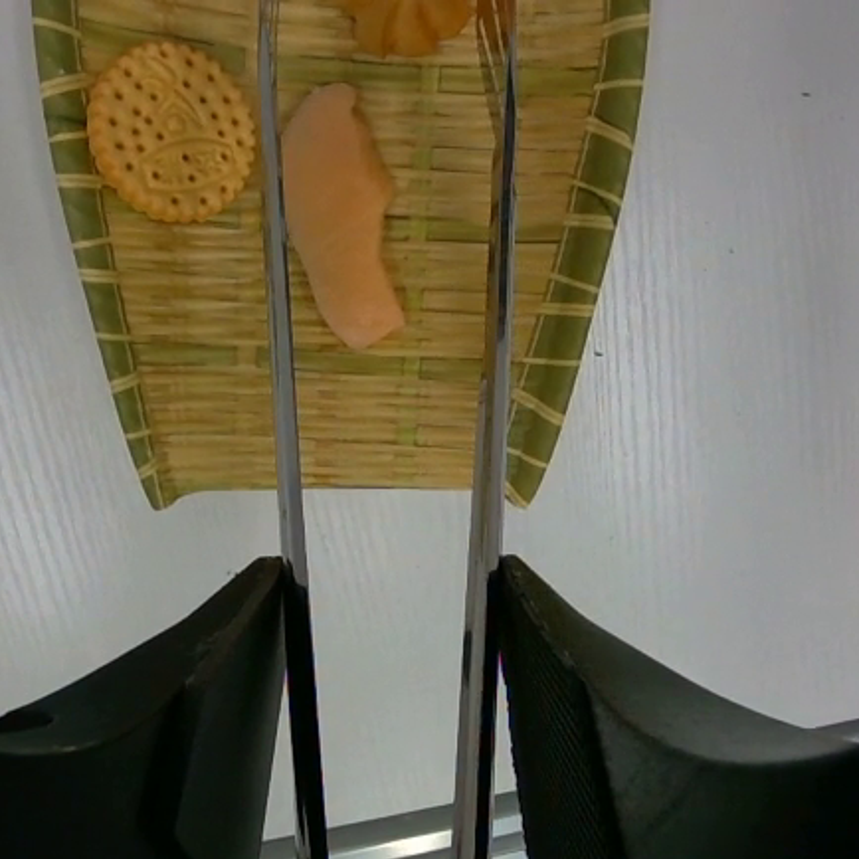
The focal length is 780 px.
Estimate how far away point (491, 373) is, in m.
0.245
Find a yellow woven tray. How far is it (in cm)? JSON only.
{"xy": [177, 301], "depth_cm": 23.6}
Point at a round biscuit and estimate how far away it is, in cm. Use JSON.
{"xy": [167, 117], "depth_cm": 21.6}
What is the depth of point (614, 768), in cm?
7.1
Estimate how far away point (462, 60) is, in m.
0.235
